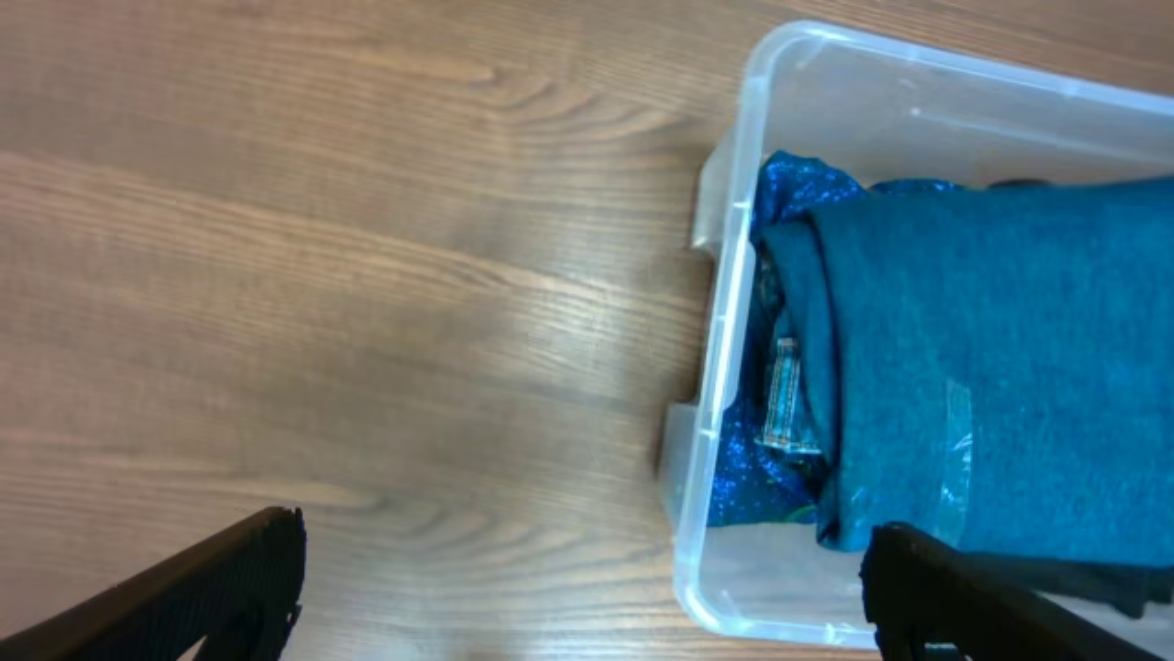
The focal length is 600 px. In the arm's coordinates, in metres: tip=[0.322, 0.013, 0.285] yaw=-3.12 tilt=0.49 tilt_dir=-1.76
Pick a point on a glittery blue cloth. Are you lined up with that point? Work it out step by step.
Glittery blue cloth: pixel (767, 485)
Going straight down, the gripper lands at: (537, 392)
Error right in the picture ≈ 0.128 m
Error up in the picture ≈ -0.047 m
Picture right, in the arm's axes = (cos(yaw), sin(yaw)) = (cos(-3.12), sin(-3.12)) = (-1.000, -0.022)
Picture up, in the arm's axes = (-sin(yaw), cos(yaw)) = (0.022, -1.000)
Move = error right × picture right + error up × picture up = 0.128 × (-1.000, -0.022) + (-0.047) × (0.022, -1.000) = (-0.129, 0.044) m
Target = tip + move = (0.322, 0.013) + (-0.129, 0.044) = (0.193, 0.057) m
Length of the move = √((-0.129)² + 0.044²) = 0.136 m
Lined up (within 0.02 m)? 0.136 ≥ 0.02, so no
